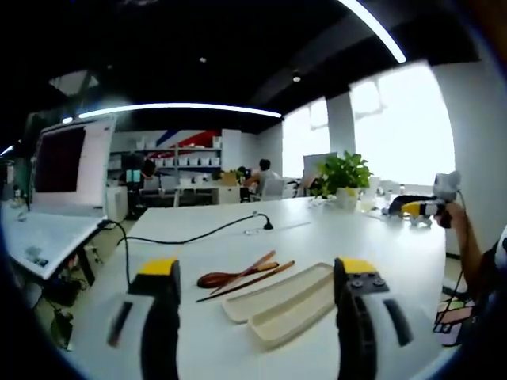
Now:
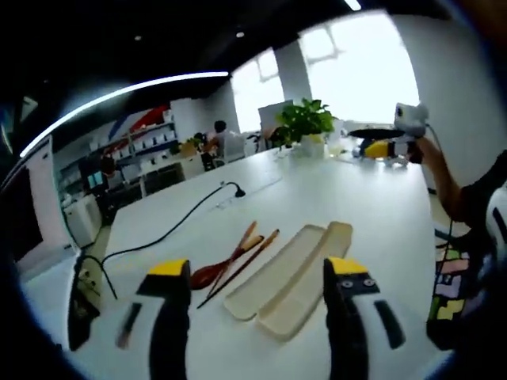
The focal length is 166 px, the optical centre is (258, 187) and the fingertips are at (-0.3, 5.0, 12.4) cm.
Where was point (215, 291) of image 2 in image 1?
[220, 293]
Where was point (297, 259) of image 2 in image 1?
[304, 285]
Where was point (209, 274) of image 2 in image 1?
[218, 279]
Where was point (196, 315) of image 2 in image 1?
[194, 307]
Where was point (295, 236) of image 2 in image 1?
[307, 269]
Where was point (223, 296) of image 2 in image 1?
[225, 299]
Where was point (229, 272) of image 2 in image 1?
[237, 283]
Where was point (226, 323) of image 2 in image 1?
[221, 321]
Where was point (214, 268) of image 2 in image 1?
[224, 276]
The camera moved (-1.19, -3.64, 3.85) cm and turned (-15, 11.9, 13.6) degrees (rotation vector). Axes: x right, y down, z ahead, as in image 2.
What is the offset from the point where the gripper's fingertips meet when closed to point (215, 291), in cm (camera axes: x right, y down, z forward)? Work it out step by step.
Match in image 1: (220, 293)
Lens distortion: large, but it has little effect on this depth
Corrected for the turn = (220, 293) rotated by (15, -11.9, -13.6) degrees = (209, 253)
Parallax in y = 253 - 291 = -38 px
Pixels from centre = 253 - 187 = 66 px
Depth = (focal length · move down - pixels from centre · move ahead) / parallax = (166 · (-3.64) - 66 · 3.85) / (-38) = (-604.24 - 254.1) / (-38) = -858.34 / (-38) = 22.6 cm
Right of the camera ≈ -7.0 cm
Down from the camera ≈ 17.0 cm
From the fingertips = (right, down, depth) - fingertips = (-7.0, 17.0, 22.6) - (-0.3, 5.0, 12.4) = (-6.7, 12.0, 10.2) cm
Is that point where the fingertips would close? no
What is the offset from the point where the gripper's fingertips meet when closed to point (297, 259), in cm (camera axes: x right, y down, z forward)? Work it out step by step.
Match in image 1: (304, 285)
Lens distortion: too large to triangulate
Estimated depth ≈ 26.9 cm
Right of the camera ≈ 6.9 cm
Down from the camera ≈ 12.7 cm
From the fingertips = (right, down, depth) - fingertips = (6.9, 12.7, 26.9) - (-0.3, 5.0, 12.4) = (7.2, 7.7, 14.5) cm
Is that point where the fingertips would close? no
